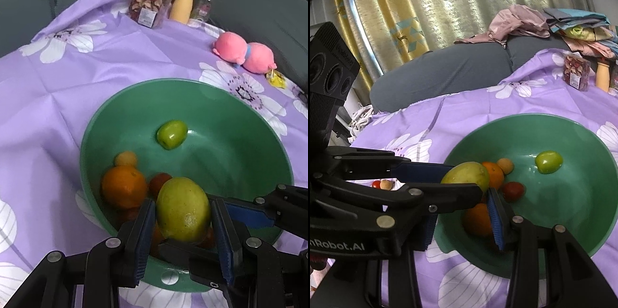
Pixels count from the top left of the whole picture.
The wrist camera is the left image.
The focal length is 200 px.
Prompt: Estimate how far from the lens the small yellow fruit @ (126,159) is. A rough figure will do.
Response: About 22 cm.

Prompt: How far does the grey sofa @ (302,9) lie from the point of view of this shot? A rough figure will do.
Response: About 41 cm.

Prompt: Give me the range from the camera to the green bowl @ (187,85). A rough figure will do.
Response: About 23 cm.

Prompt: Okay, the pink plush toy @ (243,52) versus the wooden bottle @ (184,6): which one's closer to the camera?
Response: The pink plush toy.

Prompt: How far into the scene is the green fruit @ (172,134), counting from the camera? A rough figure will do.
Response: About 24 cm.

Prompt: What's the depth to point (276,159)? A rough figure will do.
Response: About 19 cm.

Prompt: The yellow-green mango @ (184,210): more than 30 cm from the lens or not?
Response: No.

